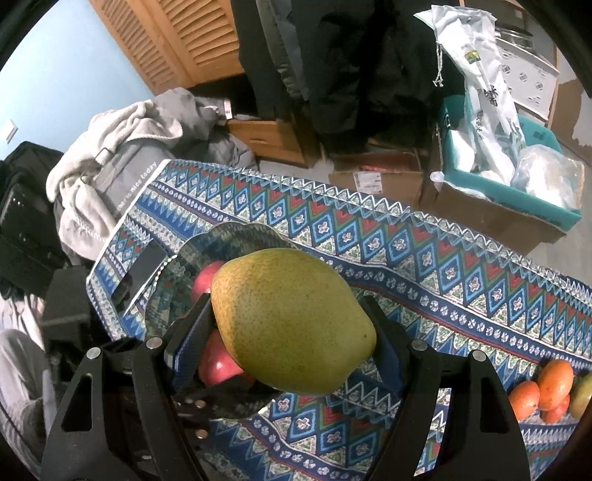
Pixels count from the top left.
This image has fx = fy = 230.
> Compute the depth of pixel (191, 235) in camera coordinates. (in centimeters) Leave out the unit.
38.3
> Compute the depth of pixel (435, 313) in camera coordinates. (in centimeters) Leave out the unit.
19.3
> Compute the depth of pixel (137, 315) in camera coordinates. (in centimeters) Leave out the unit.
32.9
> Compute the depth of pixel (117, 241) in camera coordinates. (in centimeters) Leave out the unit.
42.9
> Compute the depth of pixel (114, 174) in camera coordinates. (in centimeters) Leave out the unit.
43.8
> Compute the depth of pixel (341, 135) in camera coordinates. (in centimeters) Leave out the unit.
67.9
